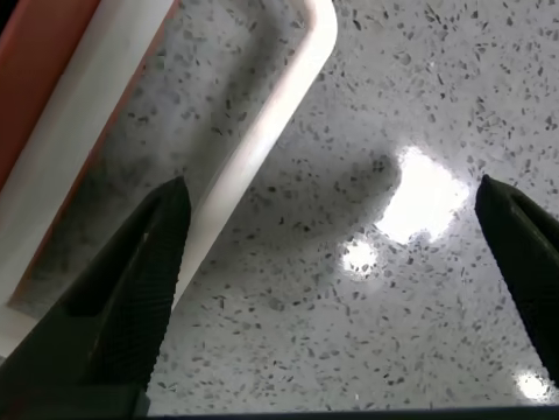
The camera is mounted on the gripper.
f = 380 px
Which sits further from the lens, pixel [224, 287] or the handle @ [255, 128]?
It's pixel [224, 287].
distance camera pixel [21, 202]
It's 4.8 inches away.
